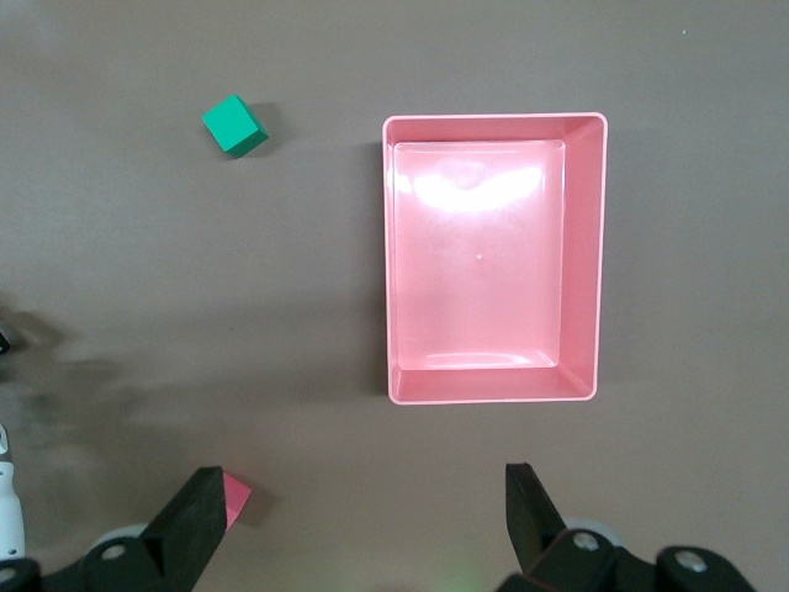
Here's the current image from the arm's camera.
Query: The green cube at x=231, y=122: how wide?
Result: Roughly 2.1 inches
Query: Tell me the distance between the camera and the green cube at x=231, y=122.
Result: Roughly 21.8 inches
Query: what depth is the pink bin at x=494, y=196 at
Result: Roughly 24.2 inches
